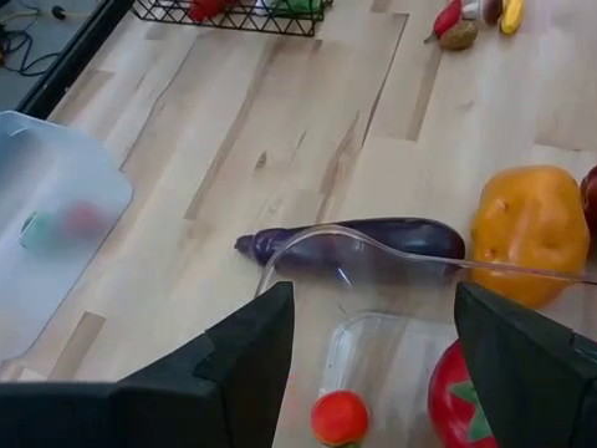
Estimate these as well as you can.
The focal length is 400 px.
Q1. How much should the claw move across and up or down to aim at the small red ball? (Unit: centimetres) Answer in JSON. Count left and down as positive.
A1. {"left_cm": 0.9, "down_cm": 12.0}

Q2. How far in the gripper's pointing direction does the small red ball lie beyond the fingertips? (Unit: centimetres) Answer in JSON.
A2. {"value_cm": 7.7}

